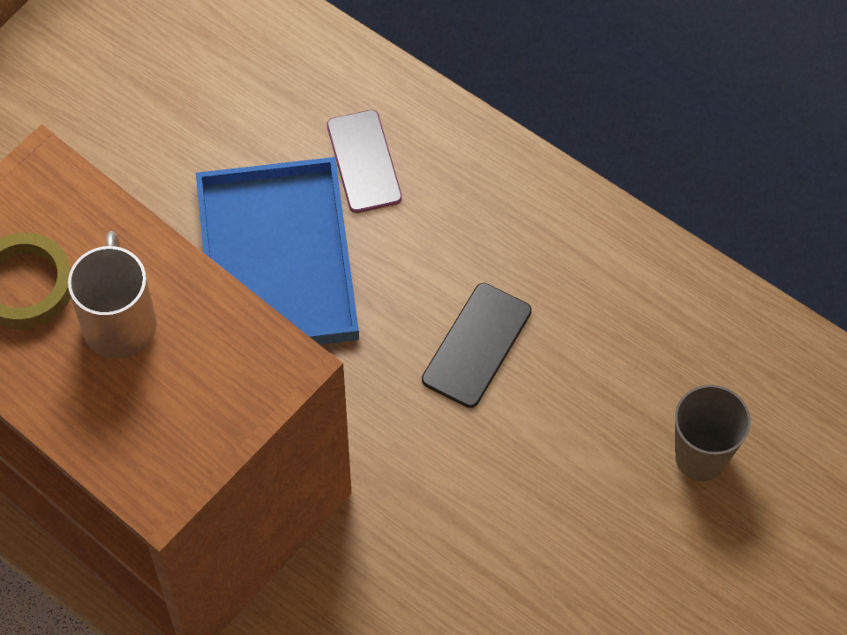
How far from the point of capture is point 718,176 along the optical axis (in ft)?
9.75

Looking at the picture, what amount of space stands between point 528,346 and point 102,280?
2.067ft

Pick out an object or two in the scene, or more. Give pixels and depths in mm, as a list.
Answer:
- phone [363, 161]: 2760 mm
- cup [708, 430]: 2586 mm

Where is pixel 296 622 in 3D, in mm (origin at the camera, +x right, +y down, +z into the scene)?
(-147, 355, 2493)

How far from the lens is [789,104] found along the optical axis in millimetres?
2728

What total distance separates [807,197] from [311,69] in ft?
2.24

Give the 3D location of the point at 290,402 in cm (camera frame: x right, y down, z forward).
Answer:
(-13.7, 8.8, 221.5)

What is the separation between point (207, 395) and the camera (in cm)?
221.9

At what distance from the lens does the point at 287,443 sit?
88.66 inches

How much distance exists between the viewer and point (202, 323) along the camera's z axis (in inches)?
88.82

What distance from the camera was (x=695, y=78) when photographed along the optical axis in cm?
282.0

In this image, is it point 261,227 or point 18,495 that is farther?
point 261,227

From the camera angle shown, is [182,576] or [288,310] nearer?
[182,576]

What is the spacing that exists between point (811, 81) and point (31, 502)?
1082 mm

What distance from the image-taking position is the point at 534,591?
8.240ft

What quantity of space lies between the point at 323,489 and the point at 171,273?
34.0 centimetres

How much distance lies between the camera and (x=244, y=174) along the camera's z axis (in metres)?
2.74
